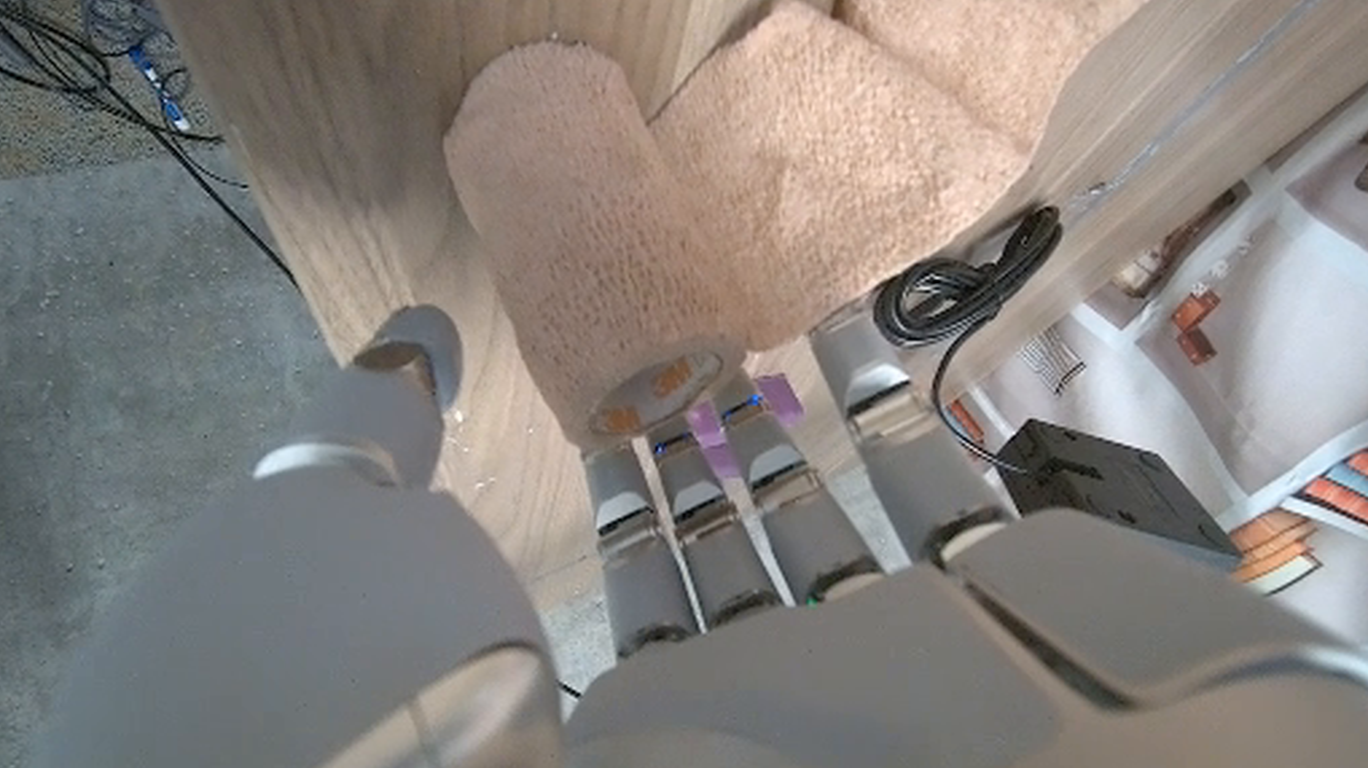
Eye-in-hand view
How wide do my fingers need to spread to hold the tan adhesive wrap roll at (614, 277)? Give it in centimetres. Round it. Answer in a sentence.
Edge to edge, the tan adhesive wrap roll at (614, 277) spans 4 centimetres.
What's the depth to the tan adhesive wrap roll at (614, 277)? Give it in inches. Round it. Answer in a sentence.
The tan adhesive wrap roll at (614, 277) has a depth from the camera of 4 inches.
